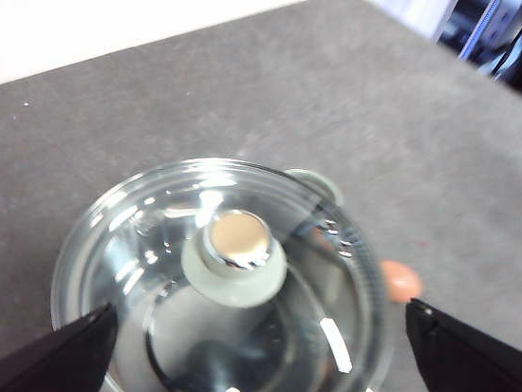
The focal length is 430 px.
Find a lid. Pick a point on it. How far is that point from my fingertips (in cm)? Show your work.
Where the fingertips would meet: at (262, 315), depth ≈ 13.3 cm
Lid: at (241, 282), depth ≈ 27.3 cm
Ahead = object depth − fingertip depth = 27.3 − 13.3 = 14.0 cm
Right of the fingertips ≈ -1.3 cm
Down from the fingertips ≈ 0.7 cm
Straight-line distance = √(ahead² + right² + down²) = √(14.0² + (-1.3)² + 0.7²) = 14.1 cm
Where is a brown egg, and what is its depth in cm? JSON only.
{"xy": [403, 284], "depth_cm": 46.5}
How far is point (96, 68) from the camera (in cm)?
64.2
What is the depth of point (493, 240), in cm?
56.5
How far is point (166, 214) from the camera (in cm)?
37.3
